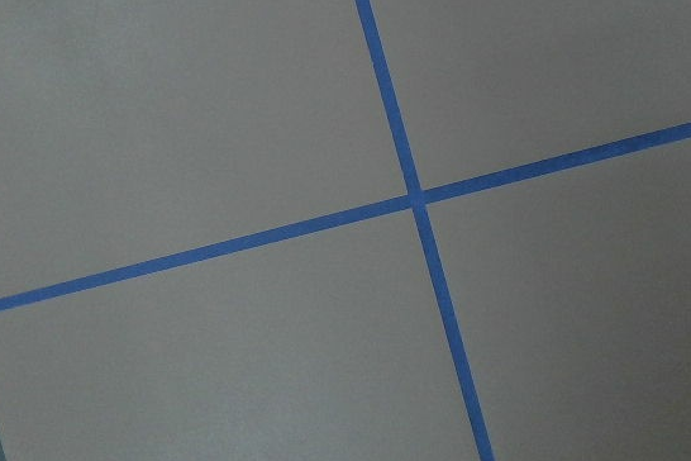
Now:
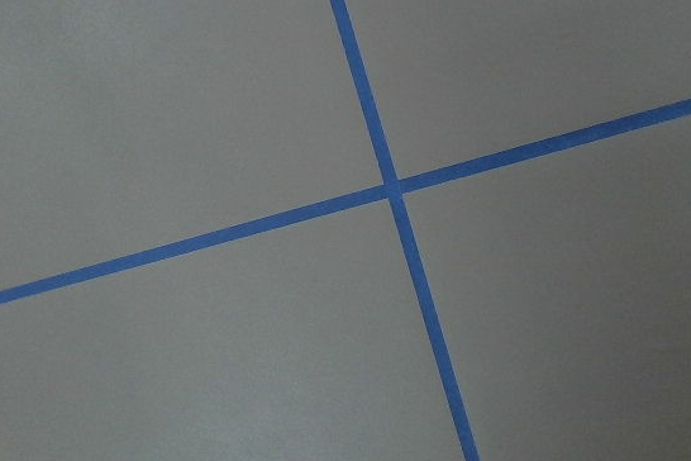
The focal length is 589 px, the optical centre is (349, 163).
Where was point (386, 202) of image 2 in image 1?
[409, 212]
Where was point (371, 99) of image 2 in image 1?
[397, 111]
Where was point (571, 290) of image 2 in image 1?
[590, 302]
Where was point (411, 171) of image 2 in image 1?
[436, 182]
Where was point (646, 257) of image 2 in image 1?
[664, 271]
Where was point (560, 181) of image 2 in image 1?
[581, 195]
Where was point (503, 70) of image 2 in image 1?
[527, 85]
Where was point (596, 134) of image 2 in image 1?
[617, 150]
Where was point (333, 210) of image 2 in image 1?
[357, 219]
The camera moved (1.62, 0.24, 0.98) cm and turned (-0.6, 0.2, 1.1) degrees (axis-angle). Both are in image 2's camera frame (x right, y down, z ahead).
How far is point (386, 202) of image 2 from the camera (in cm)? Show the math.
Same point in image 1: (409, 212)
Lens distortion: small
Corrected for the turn = (409, 212) rotated by (0.6, -0.2, -1.1) degrees = (408, 205)
Parallax in x = 408 − 386 = 22 px
Pixels from centre = 408 − 349 = 59 px
Depth = (focal length × move right − pixels from centre × move ahead) / parallax = (589 × 1.62 − 59 × 0.98) / 22 = (954.18 − 57.82) / 22 = 896.36 / 22 = 40.7 cm
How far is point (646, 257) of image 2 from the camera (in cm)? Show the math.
Same point in image 1: (664, 271)
Lens distortion: small
Corrected for the turn = (664, 271) rotated by (0.6, -0.2, -1.1) degrees = (663, 258)
Parallax in x = 663 − 646 = 17 px
Pixels from centre = 663 − 349 = 314 px
Depth = (focal length × move right − pixels from centre × move ahead) / parallax = (589 × 1.62 − 314 × 0.98) / 17 = (954.18 − 307.72) / 17 = 646.46 / 17 = 38.0 cm
